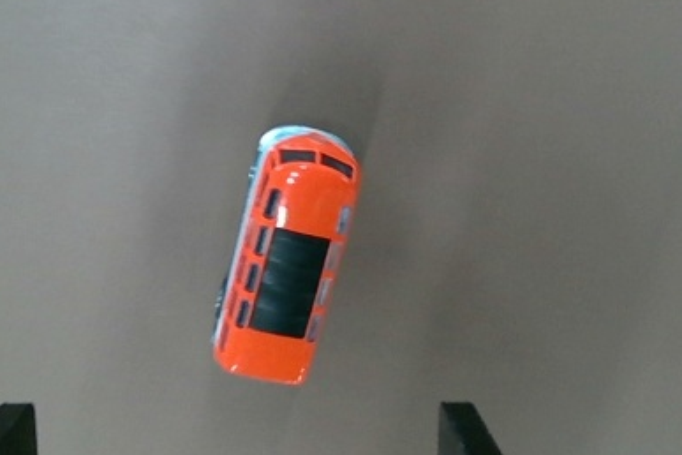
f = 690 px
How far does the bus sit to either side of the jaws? right: 1.4 cm
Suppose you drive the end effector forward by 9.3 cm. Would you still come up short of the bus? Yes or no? yes
